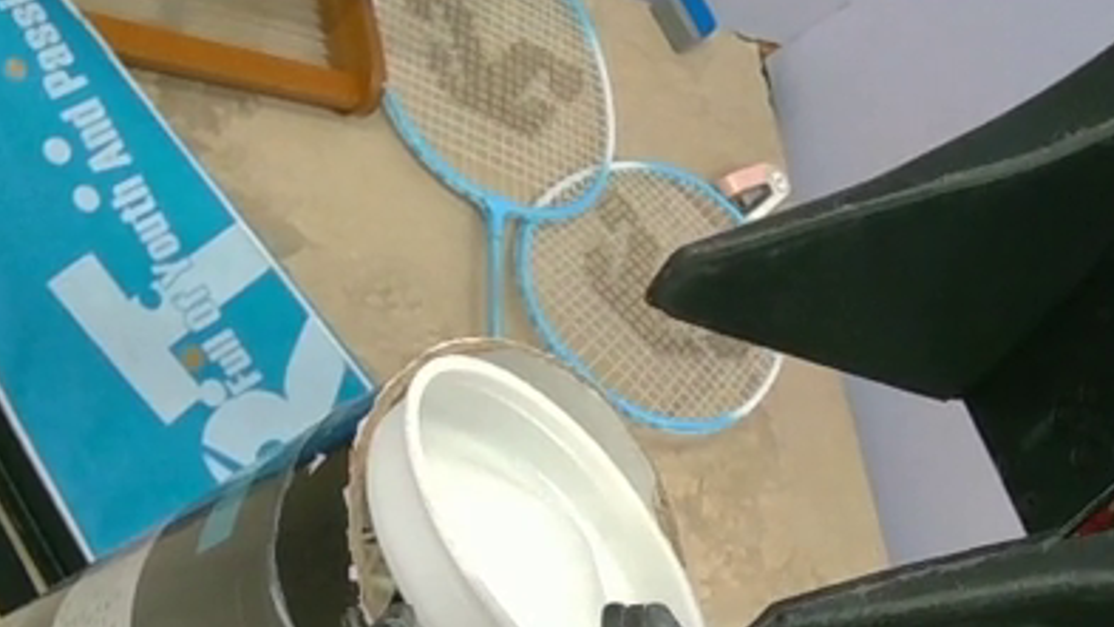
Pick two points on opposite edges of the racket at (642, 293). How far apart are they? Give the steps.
True size: about 19.5 cm
Edges: (610, 168), (679, 431)
Size in pixels = sqrt((679 - 610)^2 + (431 - 168)^2) = 272 px
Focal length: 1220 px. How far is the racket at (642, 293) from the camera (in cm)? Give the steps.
Distance = focal length * true size / size in pixels = 1220 * 19.5 / 272 = 87.5 cm
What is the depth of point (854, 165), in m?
1.052
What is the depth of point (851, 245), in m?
0.211
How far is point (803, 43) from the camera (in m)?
1.102
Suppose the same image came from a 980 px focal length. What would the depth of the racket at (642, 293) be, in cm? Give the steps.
Distance = focal length * true size / size in pixels = 980 * 19.5 / 272 = 70.3 cm
